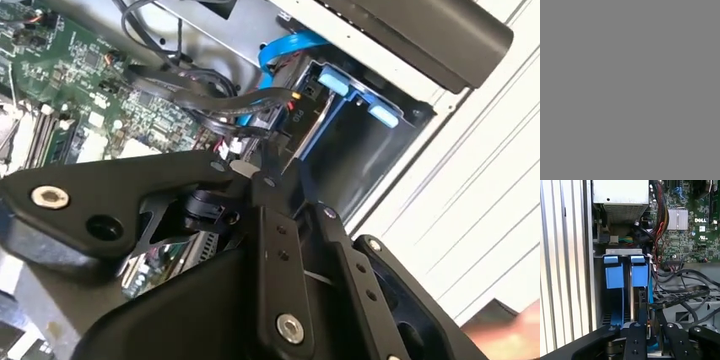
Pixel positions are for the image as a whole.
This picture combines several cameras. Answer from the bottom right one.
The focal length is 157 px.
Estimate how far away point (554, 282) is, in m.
0.329
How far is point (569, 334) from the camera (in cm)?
34.3
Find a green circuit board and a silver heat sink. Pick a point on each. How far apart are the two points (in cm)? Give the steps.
Green circuit board: at (716, 240), depth ≈ 34.8 cm
Silver heat sink: at (677, 219), depth ≈ 32.3 cm
Offset in the image plane ≈ 10.2 cm
Depth offset = 34.8 − 32.3 = 2.5 cm
Straight-line distance = √(offset in the image plane² + depth offset²) = √(10.2² + 2.5²) = 10.5 cm
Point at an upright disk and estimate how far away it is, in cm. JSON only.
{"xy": [639, 276], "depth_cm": 19.5}
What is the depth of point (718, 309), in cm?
25.7
